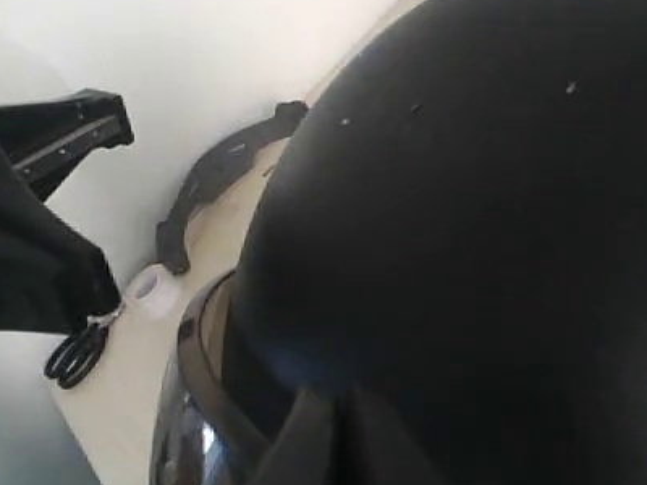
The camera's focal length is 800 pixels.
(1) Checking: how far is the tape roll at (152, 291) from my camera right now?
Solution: 103.1 cm
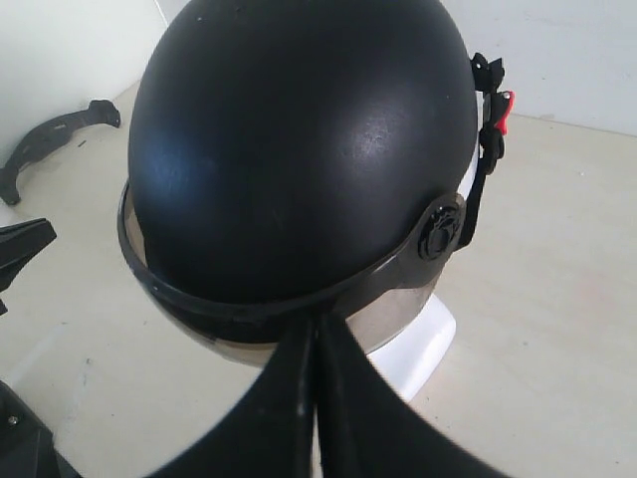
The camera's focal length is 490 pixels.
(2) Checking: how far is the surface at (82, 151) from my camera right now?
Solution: 100.2 cm
